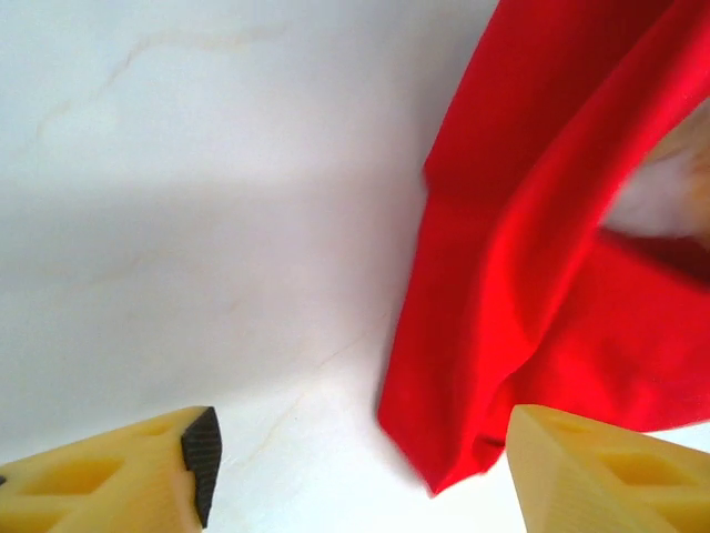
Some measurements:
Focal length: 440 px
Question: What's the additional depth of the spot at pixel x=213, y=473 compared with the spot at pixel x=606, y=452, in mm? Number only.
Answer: 23

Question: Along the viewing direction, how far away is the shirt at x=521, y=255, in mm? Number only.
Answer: 160

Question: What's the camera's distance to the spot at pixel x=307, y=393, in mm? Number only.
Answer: 182

